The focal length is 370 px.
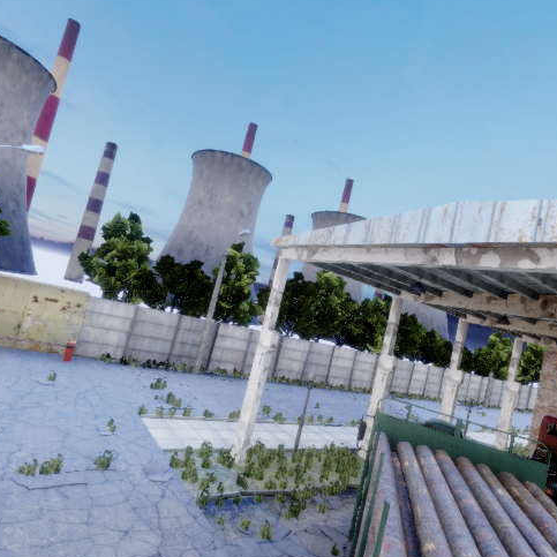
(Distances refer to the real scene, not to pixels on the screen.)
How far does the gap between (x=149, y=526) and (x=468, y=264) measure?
947 centimetres

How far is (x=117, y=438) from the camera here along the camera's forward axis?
41.2 feet

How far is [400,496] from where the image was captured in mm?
5881

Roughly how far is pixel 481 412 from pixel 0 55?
101 metres

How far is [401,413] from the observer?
30.3 metres

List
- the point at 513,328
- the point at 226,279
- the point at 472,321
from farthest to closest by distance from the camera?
the point at 226,279 → the point at 472,321 → the point at 513,328

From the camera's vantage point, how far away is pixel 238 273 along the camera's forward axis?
99.6 feet

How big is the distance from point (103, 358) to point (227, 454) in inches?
484

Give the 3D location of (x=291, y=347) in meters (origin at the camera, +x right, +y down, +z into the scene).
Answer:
(0.97, 5.84, 30.95)

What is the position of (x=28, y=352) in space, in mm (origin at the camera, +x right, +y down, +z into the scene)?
(-14115, 4188, 20050)

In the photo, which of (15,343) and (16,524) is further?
(15,343)

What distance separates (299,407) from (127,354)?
11.6 m

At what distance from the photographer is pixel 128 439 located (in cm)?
1270

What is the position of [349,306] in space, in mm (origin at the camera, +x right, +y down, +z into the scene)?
(6923, 2793, 36747)

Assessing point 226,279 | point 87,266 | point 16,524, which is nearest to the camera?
point 16,524

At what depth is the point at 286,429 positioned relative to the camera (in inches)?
729

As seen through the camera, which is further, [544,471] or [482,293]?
[482,293]

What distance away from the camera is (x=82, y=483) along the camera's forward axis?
9456 mm

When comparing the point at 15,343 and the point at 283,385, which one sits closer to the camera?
the point at 15,343

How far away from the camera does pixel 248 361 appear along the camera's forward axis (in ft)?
94.8

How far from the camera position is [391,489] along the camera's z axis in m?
5.18

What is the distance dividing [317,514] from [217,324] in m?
17.2

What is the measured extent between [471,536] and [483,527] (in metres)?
0.48
